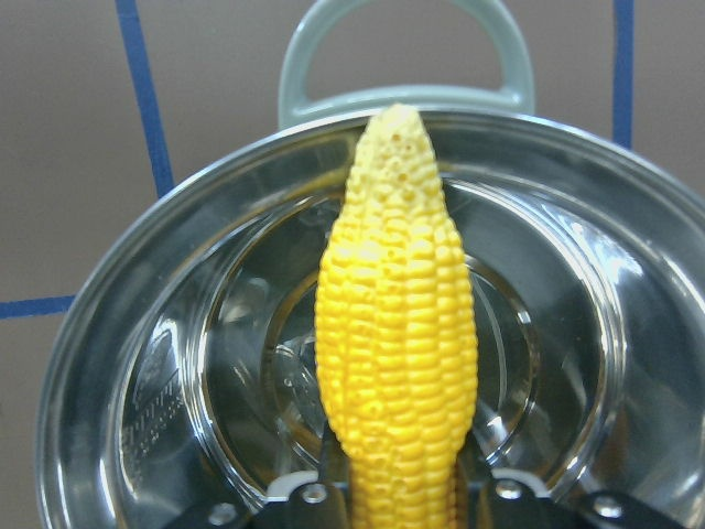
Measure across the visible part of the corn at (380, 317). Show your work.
Real size ≈ 4.5 cm
Edges: (315, 320), (472, 315)
Size in pixels = √((472 - 315)² + (320 - 315)²) = 157 px
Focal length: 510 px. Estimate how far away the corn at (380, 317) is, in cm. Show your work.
Distance from the camera = focal length · real size / size in pixels = 510 · 4.5 / 157 = 14.6 cm
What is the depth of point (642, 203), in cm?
14.0
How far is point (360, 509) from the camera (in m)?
0.145
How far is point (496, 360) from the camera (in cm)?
25.4
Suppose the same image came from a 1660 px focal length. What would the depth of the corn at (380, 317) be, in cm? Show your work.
Distance from the camera = focal length · real size / size in pixels = 1660 · 4.5 / 157 = 47.6 cm
